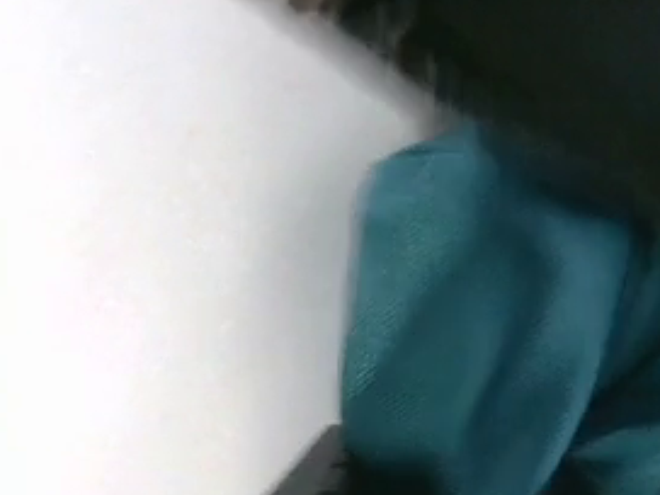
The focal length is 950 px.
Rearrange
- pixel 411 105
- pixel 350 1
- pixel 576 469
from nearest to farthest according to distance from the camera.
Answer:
pixel 350 1
pixel 576 469
pixel 411 105

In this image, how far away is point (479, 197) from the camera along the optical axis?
125 millimetres

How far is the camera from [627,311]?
0.133m

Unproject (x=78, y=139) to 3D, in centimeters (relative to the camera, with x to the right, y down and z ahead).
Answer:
(-3.7, -1.6, 15.0)

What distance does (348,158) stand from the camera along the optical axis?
145mm

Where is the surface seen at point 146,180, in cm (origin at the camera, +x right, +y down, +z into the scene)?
(-2.7, -1.0, 15.0)

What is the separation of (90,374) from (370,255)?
0.056 metres

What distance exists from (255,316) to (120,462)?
3.4 cm

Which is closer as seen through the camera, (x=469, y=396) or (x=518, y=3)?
(x=518, y=3)

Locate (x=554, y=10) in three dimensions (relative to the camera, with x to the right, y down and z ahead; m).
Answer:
(0.020, -0.021, 0.087)

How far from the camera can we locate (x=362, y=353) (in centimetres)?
12.5

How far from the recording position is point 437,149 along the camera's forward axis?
12.9 cm

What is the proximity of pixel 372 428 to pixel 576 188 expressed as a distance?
4.2 cm

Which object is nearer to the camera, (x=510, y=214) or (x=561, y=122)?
(x=561, y=122)

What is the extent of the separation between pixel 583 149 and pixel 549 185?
0.084ft

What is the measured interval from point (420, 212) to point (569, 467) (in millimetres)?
39

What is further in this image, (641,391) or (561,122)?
(641,391)

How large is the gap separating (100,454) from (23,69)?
61 mm

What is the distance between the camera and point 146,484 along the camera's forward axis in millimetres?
158

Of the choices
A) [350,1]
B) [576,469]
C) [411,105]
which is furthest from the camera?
[411,105]

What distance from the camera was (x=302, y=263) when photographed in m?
0.148

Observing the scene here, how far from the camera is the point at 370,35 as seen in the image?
81 millimetres

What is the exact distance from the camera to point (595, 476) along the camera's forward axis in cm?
13.9
